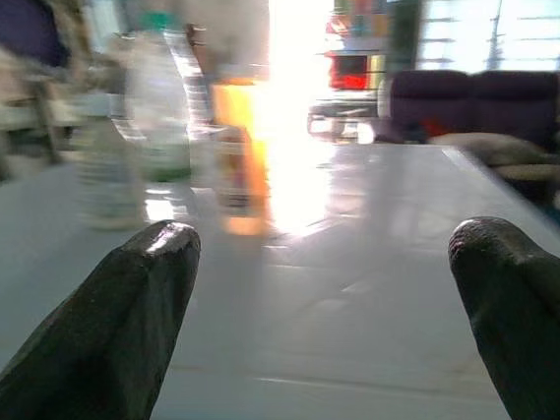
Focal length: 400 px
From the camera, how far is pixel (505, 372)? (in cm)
7.5 cm.
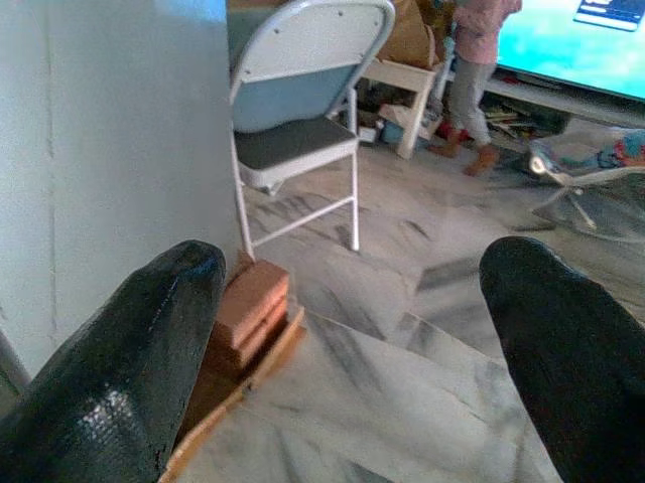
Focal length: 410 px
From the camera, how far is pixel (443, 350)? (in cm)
105.4 cm.
